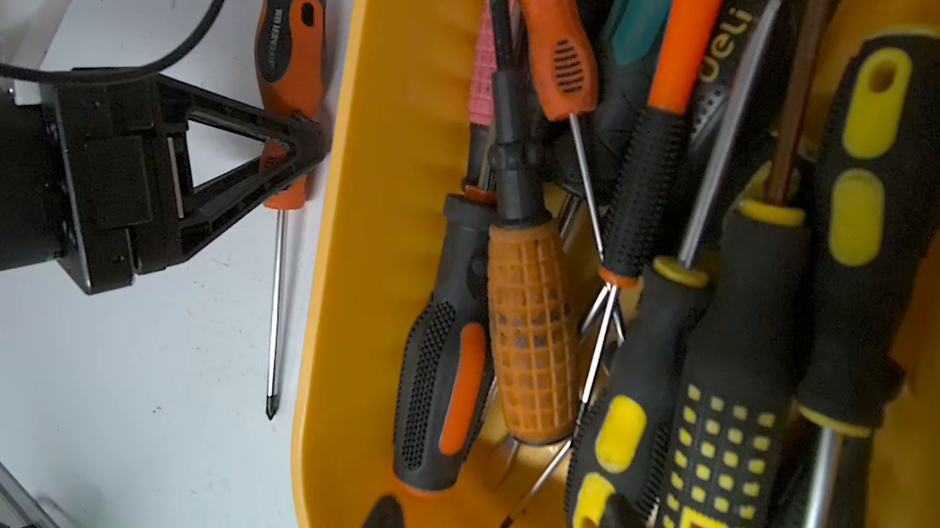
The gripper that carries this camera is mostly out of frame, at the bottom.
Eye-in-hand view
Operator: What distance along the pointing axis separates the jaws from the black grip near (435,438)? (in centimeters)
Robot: 7.1 centimeters
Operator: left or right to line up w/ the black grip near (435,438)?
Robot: Left
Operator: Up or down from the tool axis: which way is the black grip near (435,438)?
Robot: Down
